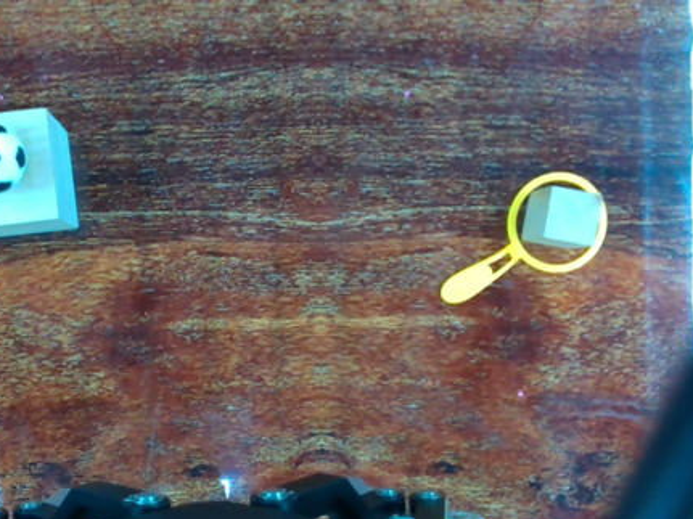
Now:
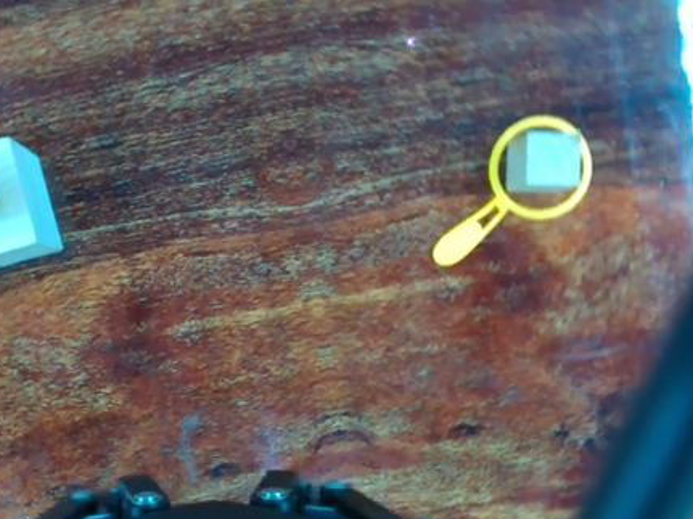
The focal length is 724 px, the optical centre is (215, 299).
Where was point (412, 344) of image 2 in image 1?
[407, 376]
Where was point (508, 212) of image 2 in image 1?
[520, 261]
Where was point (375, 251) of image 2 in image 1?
[385, 279]
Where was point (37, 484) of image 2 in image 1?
[15, 457]
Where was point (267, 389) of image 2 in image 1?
[258, 398]
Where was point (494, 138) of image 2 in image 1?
[517, 186]
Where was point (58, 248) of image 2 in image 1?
[74, 226]
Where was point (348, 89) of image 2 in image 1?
[383, 114]
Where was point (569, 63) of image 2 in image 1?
[600, 124]
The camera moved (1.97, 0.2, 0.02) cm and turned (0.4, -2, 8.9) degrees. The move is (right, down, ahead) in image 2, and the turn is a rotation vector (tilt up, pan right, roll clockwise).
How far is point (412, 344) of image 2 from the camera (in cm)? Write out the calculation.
In image 1: (407, 376)
Lens distortion: small
Without the rotation = (407, 376) rotated by (-0.4, 2, -8.9) degrees = (444, 349)
Disparity in x = 444 − 412 = 32 px
Pixels from centre = 444 − 215 = 229 px
Depth = (focal length × move right − pixels from centre × move ahead) / disparity = (724 × 1.97 − 229 × 0.02) / 32 = (1426.28 − 4.58) / 32 = 1421.7 / 32 = 44.4 cm
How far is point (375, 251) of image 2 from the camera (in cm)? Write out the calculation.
In image 1: (385, 279)
Lens distortion: small
Without the rotation = (385, 279) rotated by (-0.4, 2, -8.9) degrees = (407, 256)
Disparity in x = 407 − 375 = 32 px
Pixels from centre = 407 − 215 = 192 px
Depth = (focal length × move right − pixels from centre × move ahead) / disparity = (724 × 1.97 − 192 × 0.02) / 32 = (1426.28 − 3.84) / 32 = 1422.44 / 32 = 44.5 cm
